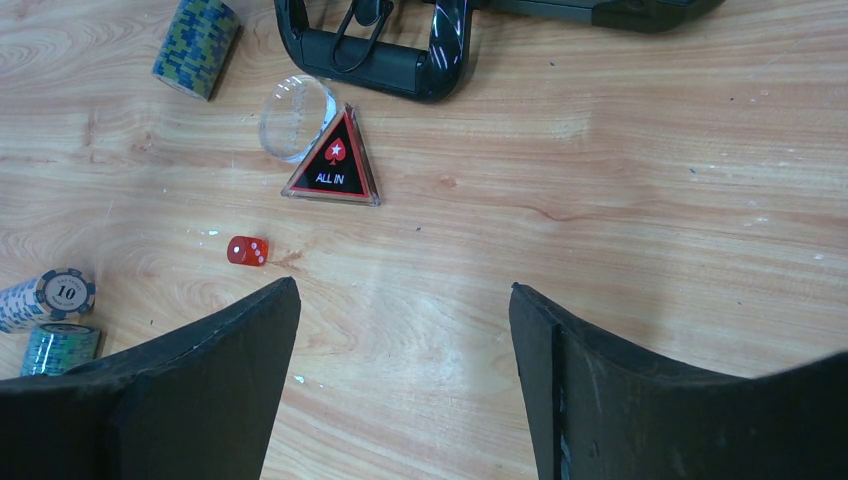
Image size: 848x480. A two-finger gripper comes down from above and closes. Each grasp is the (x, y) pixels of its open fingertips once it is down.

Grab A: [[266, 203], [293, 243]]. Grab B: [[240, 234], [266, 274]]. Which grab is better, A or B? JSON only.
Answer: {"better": "B", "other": "misses"}

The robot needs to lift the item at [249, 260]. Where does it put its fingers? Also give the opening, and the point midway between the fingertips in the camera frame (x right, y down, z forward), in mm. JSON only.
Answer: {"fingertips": [[220, 242], [290, 263]], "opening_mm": 65, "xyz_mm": [-107, 10, 274]}

